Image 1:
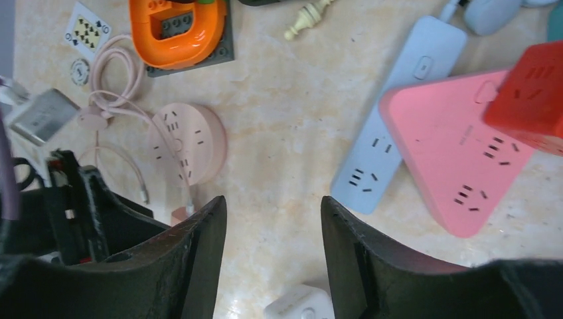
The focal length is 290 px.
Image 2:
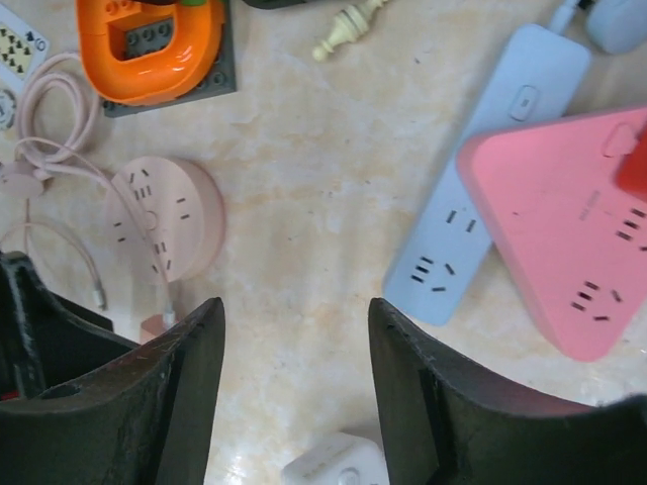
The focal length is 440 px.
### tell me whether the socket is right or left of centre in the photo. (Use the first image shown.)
right

